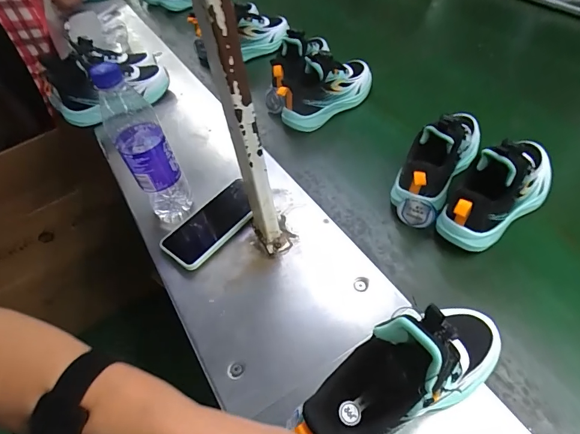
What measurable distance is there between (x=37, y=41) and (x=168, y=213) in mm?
790

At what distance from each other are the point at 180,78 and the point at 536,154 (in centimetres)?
70.4

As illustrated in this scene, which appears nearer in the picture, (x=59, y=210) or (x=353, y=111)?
(x=353, y=111)

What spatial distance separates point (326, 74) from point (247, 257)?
13.76 inches

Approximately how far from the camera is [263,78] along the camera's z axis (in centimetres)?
85.4

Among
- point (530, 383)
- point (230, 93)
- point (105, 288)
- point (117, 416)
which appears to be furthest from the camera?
point (105, 288)

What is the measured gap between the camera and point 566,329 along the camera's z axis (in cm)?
43.6

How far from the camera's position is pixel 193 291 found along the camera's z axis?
48.8 centimetres

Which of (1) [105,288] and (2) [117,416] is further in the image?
(1) [105,288]

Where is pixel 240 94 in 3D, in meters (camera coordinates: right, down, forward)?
(-0.045, -0.111, 0.342)

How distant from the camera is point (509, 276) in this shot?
47.7cm

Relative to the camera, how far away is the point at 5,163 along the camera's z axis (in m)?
1.080

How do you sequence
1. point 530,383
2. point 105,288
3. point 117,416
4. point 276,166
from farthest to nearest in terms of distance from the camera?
1. point 105,288
2. point 276,166
3. point 530,383
4. point 117,416

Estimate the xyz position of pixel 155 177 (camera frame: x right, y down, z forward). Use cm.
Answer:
(-17.8, -5.3, 50.1)

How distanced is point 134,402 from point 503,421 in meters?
0.336

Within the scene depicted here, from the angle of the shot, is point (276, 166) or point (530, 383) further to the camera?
point (276, 166)

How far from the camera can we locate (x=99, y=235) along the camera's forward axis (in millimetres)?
996

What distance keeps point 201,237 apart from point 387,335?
0.355 m

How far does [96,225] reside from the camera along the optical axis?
3.220ft

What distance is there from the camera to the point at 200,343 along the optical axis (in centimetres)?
44.1

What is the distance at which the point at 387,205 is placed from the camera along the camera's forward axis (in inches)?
21.91

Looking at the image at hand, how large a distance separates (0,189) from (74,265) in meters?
0.299

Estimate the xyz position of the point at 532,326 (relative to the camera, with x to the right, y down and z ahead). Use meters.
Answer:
(0.283, 0.127, 0.440)
